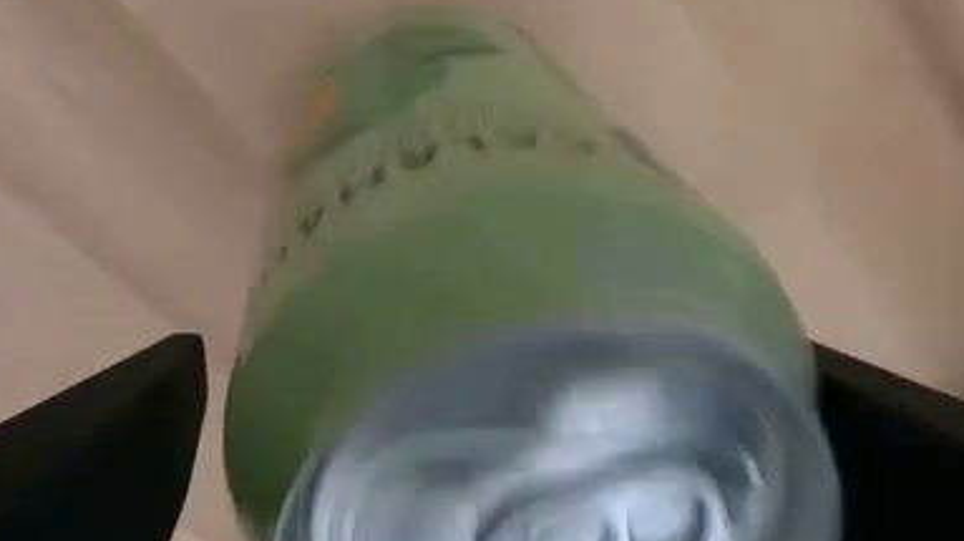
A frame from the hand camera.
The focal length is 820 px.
(1) fingertips—the green can distance? [millimeters] A rough figure will do. Answer in JSON.
Solution: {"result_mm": 43}
